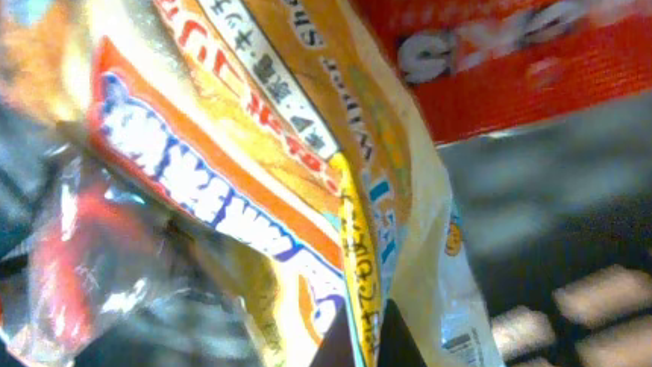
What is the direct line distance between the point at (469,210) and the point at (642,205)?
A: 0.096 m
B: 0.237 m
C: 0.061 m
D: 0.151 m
C
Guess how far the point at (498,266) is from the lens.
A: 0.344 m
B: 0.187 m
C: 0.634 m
B
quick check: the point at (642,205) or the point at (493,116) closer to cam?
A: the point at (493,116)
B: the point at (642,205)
A
